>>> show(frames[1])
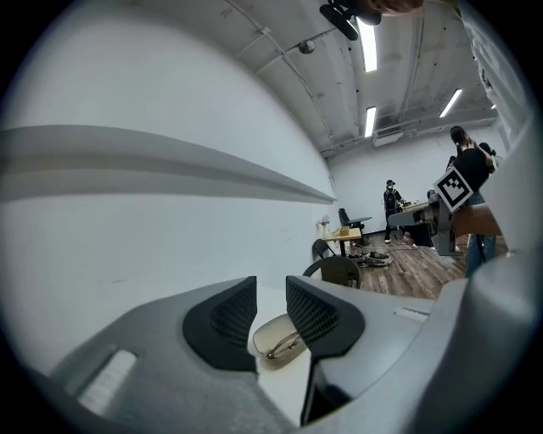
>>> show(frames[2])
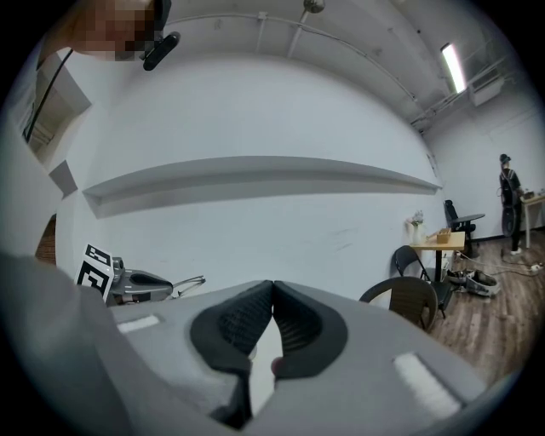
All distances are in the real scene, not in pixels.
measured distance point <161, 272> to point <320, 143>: 1.161 metres
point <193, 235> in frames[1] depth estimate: 0.497 metres
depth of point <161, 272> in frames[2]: 0.520 metres
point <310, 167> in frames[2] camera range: 0.759 metres
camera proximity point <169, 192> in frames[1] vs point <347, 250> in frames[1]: point <169, 192> in frames[1]
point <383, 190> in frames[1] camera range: 3.593 metres
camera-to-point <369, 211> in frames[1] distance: 3.888 metres
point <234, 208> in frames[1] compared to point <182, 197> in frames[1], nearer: point <182, 197> in frames[1]
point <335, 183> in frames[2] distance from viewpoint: 0.868 metres
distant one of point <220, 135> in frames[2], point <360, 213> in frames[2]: point <360, 213> in frames[2]
